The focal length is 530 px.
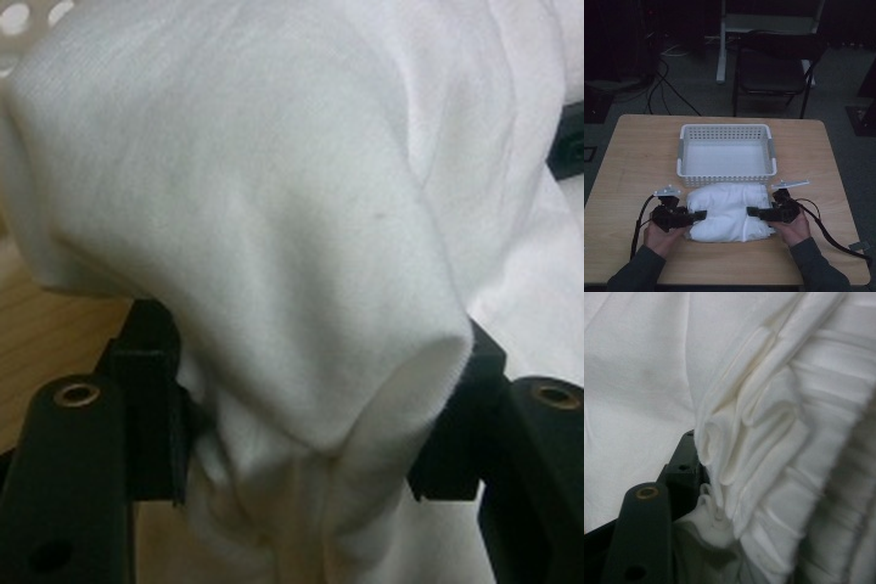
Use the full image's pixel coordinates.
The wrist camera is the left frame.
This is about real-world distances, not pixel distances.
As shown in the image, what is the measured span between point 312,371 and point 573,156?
0.161m

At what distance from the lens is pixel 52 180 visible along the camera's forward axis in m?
0.075

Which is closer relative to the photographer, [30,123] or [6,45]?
[30,123]

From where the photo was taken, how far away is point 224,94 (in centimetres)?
7.6

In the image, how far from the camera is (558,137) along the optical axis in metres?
0.189

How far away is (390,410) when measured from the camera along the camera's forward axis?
75 millimetres

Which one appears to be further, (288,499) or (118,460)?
(288,499)

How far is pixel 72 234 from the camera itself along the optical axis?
0.251ft

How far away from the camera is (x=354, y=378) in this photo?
0.244 ft

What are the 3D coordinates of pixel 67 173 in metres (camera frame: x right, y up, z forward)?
(-0.033, 0.018, 0.075)

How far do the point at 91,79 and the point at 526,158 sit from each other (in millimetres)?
98

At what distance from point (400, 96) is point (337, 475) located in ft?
0.205

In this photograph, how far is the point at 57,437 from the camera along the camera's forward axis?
6.0 centimetres

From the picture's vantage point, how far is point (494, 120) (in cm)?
10.6

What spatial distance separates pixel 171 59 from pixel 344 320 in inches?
1.85

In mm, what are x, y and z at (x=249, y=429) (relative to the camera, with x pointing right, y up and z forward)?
(-7, -21, 81)

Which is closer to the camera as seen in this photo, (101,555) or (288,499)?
(101,555)
